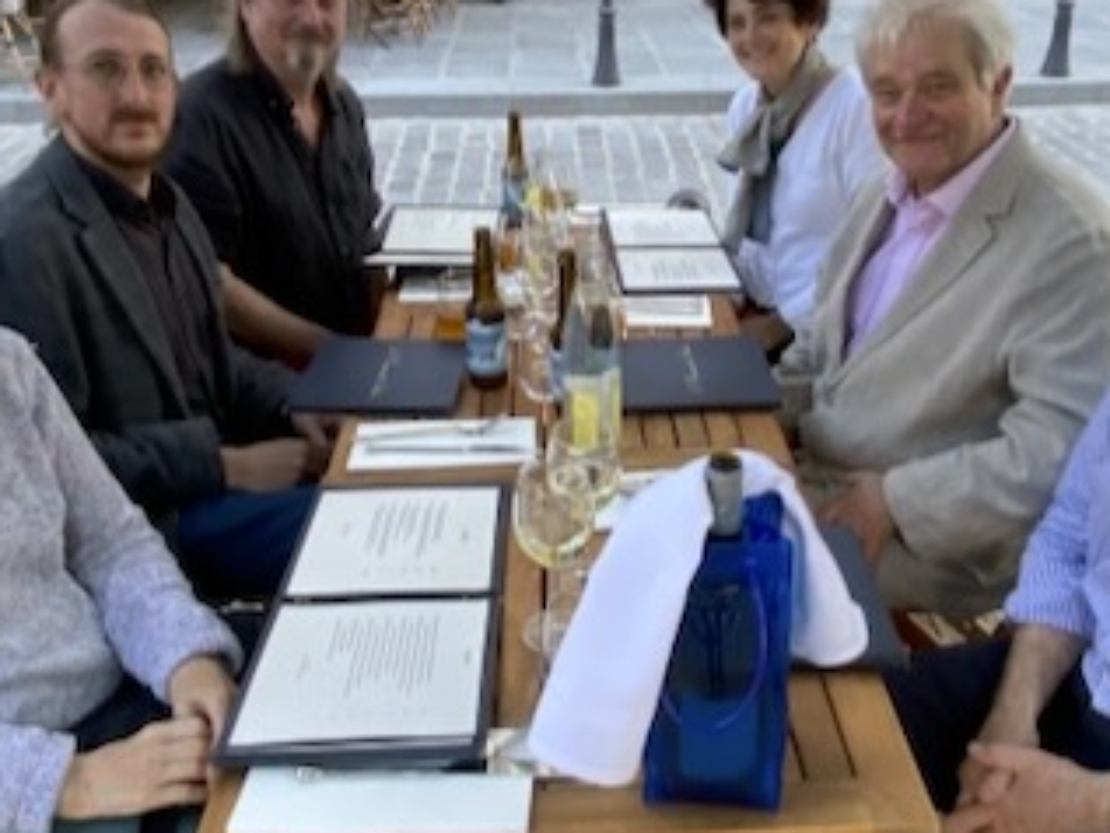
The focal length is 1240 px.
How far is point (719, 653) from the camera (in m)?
1.331
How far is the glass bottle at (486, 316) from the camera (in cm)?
245.5
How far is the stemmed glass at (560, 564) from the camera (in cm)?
172.4
